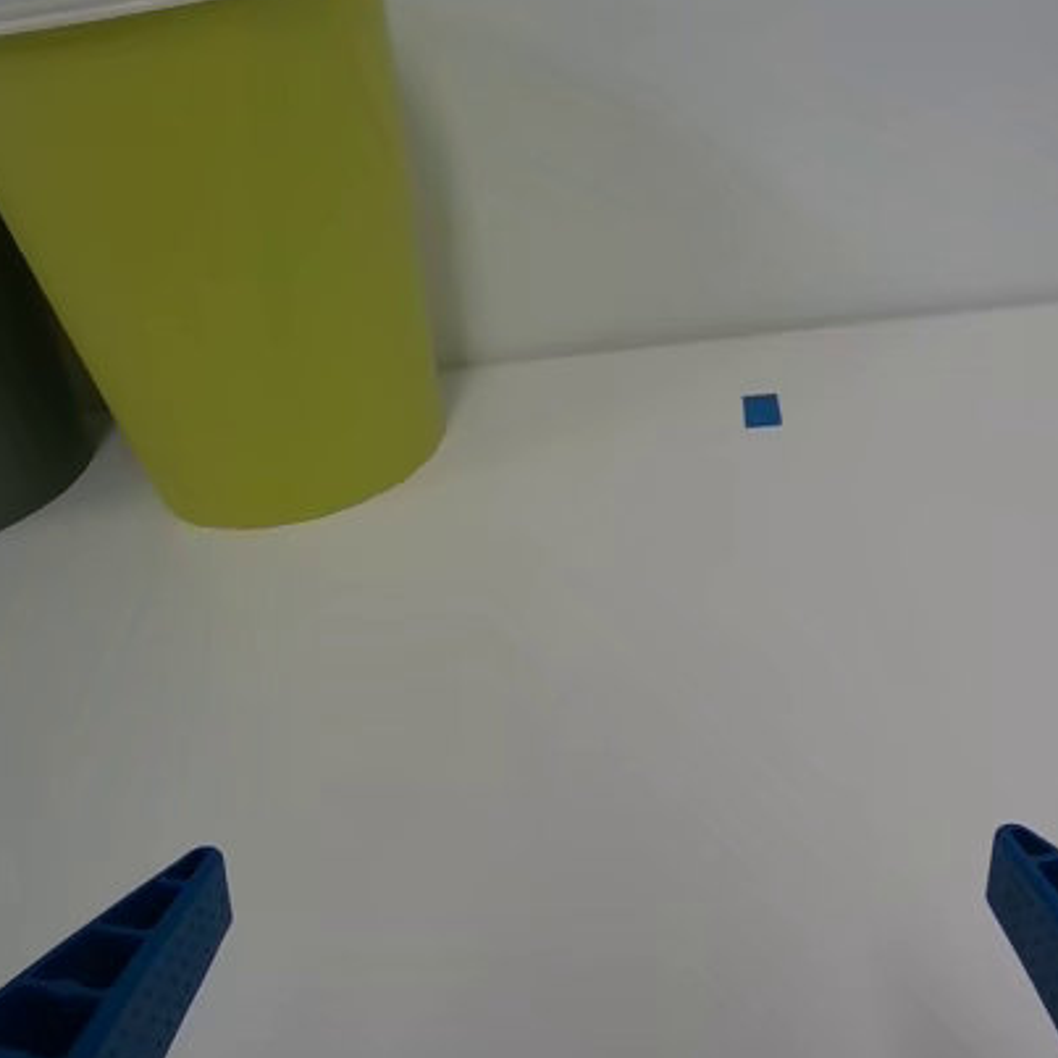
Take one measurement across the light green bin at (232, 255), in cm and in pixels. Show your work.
True span ≈ 22.9 cm
Edge pixels: (169, 7), (259, 527)
Apparent span = √((259 - 169)² + (527 - 7)²) = 528 px
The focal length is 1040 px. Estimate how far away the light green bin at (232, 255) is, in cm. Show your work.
Distance = focal length × true span / apparent span = 1040 × 22.9 / 528 = 45.1 cm
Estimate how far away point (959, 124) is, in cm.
56.7
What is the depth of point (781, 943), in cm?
28.1
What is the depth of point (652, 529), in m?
0.463
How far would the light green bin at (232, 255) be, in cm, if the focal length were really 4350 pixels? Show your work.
Distance = focal length × true span / apparent span = 4350 × 22.9 / 528 = 188.7 cm
